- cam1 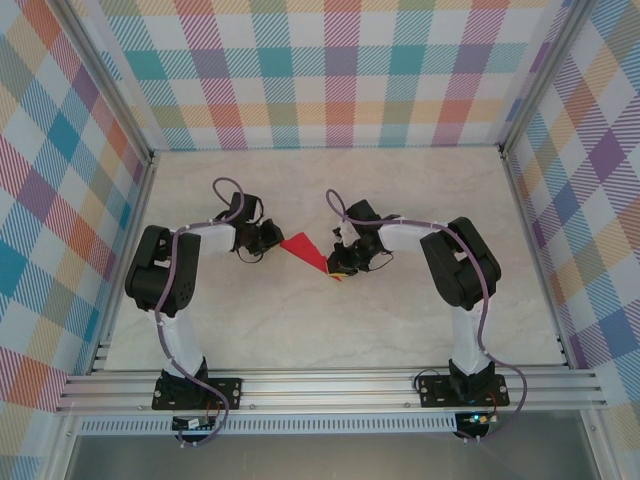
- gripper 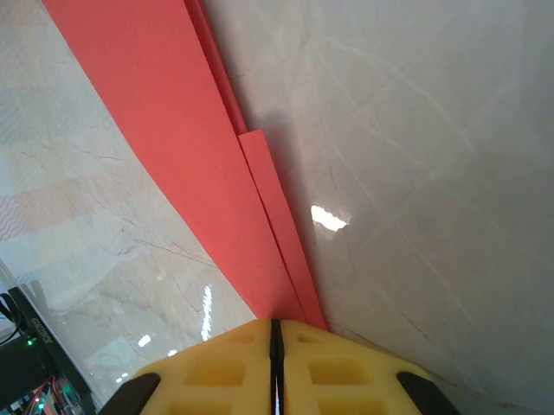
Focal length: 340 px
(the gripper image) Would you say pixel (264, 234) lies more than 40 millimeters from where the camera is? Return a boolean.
True

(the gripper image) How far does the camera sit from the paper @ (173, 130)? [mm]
Approx. 92 millimeters

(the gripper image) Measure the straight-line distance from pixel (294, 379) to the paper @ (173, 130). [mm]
Approx. 68 millimeters

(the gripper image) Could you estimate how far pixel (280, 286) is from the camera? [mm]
Approx. 85 millimeters

